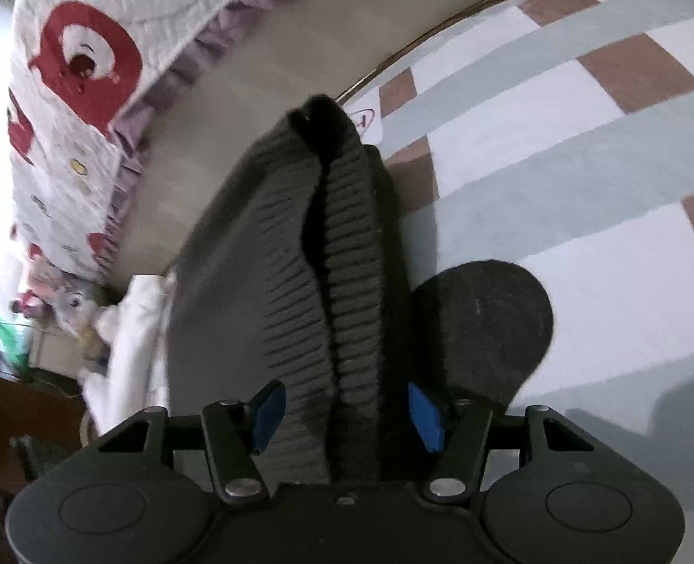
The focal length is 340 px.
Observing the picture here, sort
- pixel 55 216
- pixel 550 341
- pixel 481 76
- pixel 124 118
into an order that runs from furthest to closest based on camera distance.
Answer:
pixel 55 216
pixel 124 118
pixel 481 76
pixel 550 341

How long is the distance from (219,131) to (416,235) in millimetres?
388

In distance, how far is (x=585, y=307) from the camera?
125 mm

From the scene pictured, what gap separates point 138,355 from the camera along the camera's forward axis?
0.639 m

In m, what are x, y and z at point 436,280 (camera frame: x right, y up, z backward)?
(0.051, 0.001, -0.194)

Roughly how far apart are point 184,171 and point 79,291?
728 millimetres

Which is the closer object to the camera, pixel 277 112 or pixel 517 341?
pixel 517 341

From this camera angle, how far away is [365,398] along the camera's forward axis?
13.7 centimetres

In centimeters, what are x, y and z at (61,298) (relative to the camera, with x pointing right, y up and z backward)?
(-94.2, -3.5, -85.0)

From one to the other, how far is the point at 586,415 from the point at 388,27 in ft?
1.315

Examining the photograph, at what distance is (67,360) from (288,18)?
1245 millimetres

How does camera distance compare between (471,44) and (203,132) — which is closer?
(471,44)

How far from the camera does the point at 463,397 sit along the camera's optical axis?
15.4cm

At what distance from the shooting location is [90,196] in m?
0.553

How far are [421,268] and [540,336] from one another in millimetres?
87

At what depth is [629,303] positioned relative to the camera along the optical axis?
0.358ft

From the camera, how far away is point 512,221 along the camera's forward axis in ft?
0.557

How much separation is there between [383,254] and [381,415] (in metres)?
0.073

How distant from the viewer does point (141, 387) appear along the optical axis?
0.625 meters

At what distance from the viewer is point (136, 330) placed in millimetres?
661

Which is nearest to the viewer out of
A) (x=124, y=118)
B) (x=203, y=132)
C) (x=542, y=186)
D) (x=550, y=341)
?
(x=550, y=341)

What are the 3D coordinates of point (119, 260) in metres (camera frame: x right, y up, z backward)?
(-0.624, 0.069, -0.800)

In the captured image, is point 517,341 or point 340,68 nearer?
point 517,341
